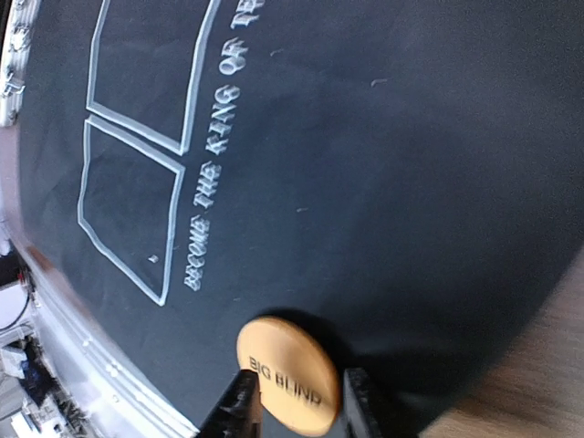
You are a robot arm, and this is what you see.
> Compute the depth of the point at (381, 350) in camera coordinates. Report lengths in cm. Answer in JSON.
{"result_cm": 8.5}
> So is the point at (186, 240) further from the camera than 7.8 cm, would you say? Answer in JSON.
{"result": true}
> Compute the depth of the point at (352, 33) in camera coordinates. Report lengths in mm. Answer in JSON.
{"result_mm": 68}
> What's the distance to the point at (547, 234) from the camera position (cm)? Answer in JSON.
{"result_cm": 5.6}
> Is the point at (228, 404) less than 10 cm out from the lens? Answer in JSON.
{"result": true}
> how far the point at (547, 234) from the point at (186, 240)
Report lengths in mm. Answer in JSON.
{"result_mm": 122}
